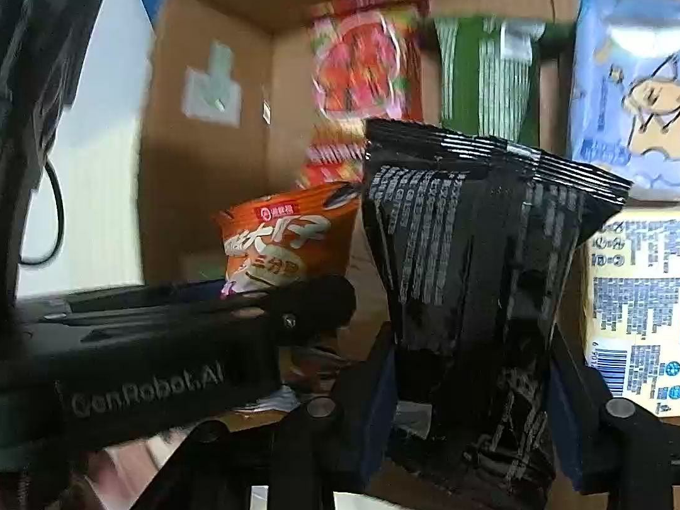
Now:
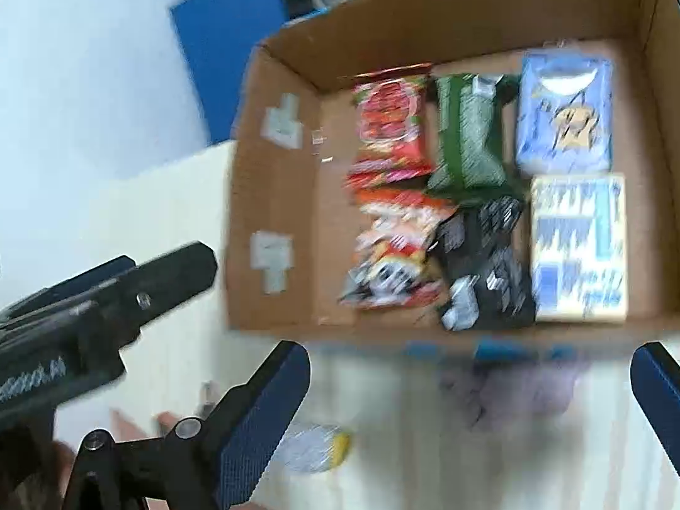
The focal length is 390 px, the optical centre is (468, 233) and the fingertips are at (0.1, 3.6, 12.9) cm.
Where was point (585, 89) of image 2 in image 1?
[678, 53]
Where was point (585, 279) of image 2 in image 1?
[663, 372]
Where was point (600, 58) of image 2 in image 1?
out of view
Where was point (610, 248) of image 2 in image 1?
out of view
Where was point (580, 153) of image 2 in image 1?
[669, 161]
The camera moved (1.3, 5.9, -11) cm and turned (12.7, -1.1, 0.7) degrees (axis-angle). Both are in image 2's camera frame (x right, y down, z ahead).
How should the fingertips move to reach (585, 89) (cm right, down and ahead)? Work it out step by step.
In image 1: (678, 53)
Lens distortion: too large to triangulate
Estimated depth ≈ 27.2 cm
Right of the camera ≈ 8.9 cm
Down from the camera ≈ -10.9 cm
Offset = (right, down, depth) - fingertips = (8.9, -10.9, 27.2) - (0.1, 3.6, 12.9) = (8.8, -14.5, 14.3) cm
Would closing now pinch that exact spot? no
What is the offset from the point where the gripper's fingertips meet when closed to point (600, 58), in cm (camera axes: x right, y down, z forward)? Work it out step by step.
In image 1: out of view, so can't triangulate
Estimated depth ≈ 26.9 cm
Right of the camera ≈ 10.3 cm
Down from the camera ≈ -13.6 cm
Offset = (right, down, depth) - fingertips = (10.3, -13.6, 26.9) - (0.1, 3.6, 12.9) = (10.2, -17.2, 14.0) cm
Would closing now pinch that exact spot? no
